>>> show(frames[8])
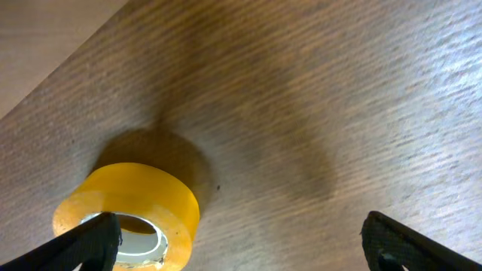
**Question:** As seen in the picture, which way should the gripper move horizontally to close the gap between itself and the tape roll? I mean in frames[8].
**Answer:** left

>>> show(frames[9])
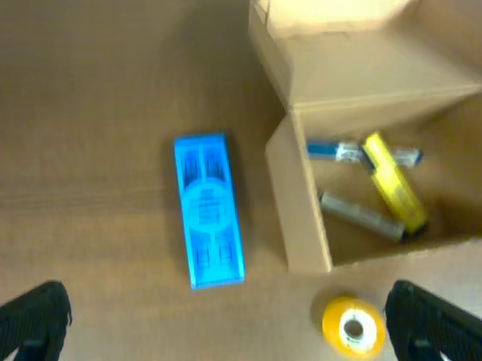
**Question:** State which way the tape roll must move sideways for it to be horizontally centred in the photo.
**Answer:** left

